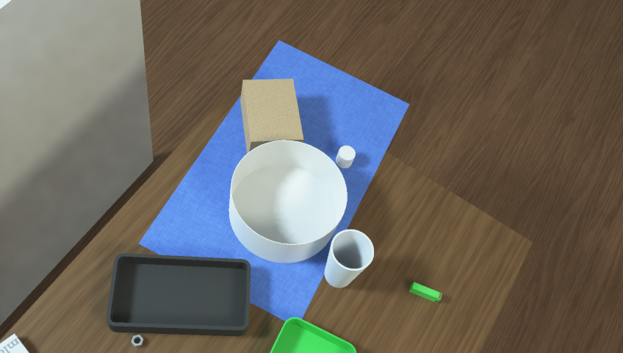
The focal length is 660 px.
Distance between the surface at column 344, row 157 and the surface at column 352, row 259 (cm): 19.9 cm
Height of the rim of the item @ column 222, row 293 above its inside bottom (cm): 2.9 cm
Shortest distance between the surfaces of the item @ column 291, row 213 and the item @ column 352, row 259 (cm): 1.7 cm
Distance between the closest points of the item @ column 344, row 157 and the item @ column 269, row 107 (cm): 7.0 cm
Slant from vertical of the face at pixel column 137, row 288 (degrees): 90 degrees
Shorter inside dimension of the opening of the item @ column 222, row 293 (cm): 10.6 cm
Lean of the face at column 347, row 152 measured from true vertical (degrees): 90 degrees
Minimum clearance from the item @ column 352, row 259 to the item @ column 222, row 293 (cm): 12.4 cm
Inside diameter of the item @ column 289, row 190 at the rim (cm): 19.2 cm
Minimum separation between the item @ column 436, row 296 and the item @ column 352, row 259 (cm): 9.8 cm
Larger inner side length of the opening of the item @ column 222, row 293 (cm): 20.3 cm
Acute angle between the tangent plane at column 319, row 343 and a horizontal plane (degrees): 0 degrees
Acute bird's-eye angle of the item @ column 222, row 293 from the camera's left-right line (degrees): 1 degree
